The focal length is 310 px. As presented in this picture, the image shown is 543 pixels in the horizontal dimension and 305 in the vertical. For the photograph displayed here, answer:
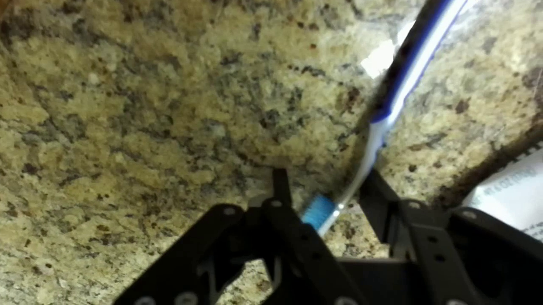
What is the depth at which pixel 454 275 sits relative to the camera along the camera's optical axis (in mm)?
80

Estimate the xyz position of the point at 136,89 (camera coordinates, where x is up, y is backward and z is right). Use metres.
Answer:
(0.033, -0.156, -0.068)

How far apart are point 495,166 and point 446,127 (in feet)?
0.120

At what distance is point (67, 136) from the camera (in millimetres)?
171

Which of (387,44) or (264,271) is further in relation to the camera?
(264,271)

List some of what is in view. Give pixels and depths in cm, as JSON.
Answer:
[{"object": "toothbrush", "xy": [407, 81], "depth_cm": 14.0}]

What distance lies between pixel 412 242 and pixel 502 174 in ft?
0.294

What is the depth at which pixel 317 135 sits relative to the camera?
6.34 inches

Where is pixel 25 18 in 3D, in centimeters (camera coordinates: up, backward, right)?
(6.3, -14.4, -11.3)

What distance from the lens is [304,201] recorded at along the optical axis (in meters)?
0.180

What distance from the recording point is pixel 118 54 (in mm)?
149

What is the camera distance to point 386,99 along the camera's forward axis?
149 millimetres

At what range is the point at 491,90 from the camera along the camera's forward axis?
14.6 cm

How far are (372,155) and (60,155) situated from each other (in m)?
0.172

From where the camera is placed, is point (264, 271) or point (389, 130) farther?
point (264, 271)

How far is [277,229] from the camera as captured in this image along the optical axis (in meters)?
0.103

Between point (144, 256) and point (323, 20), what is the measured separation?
0.180 meters

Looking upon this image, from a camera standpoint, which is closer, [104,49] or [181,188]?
[104,49]
